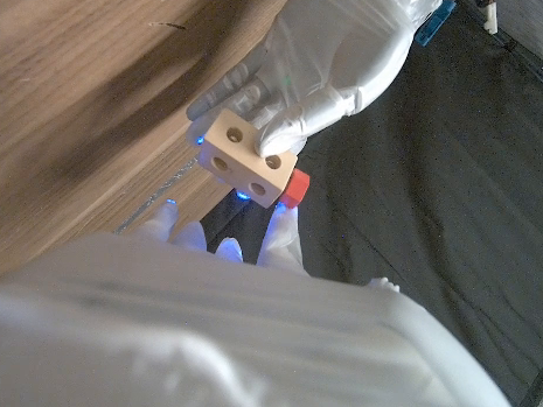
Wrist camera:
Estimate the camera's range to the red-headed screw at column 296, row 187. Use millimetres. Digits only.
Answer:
163
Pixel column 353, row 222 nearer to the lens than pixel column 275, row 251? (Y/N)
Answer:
N
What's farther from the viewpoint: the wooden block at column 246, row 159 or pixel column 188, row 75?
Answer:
pixel column 188, row 75
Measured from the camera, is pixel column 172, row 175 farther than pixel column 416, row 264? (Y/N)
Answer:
N
